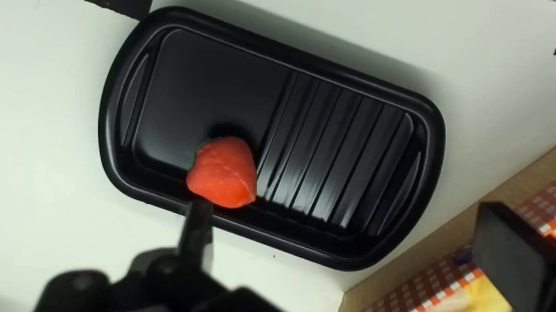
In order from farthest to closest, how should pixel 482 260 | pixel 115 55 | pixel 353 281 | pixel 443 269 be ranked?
1. pixel 353 281
2. pixel 115 55
3. pixel 443 269
4. pixel 482 260

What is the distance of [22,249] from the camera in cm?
43.3

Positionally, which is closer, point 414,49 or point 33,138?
point 414,49

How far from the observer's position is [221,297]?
0.315 feet

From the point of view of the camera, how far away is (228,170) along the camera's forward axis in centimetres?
35.0

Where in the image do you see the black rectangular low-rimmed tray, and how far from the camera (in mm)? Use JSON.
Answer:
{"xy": [206, 83], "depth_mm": 378}

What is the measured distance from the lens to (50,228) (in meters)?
0.425

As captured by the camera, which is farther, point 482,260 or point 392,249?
point 392,249

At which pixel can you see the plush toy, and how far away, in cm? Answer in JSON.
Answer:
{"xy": [223, 173], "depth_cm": 34.9}

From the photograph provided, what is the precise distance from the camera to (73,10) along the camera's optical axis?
364mm

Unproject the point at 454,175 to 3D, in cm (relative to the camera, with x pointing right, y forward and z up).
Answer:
(14.2, 40.2, -1.6)

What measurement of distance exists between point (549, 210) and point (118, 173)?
304 mm

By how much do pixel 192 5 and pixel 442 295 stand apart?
26.9cm

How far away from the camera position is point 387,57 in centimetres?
37.2

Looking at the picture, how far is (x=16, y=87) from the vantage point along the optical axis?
1.260 ft

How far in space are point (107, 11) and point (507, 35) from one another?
0.298 metres

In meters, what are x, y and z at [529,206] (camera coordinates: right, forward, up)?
(0.168, 0.338, -0.034)

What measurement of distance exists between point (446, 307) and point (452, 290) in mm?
53

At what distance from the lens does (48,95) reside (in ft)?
1.267
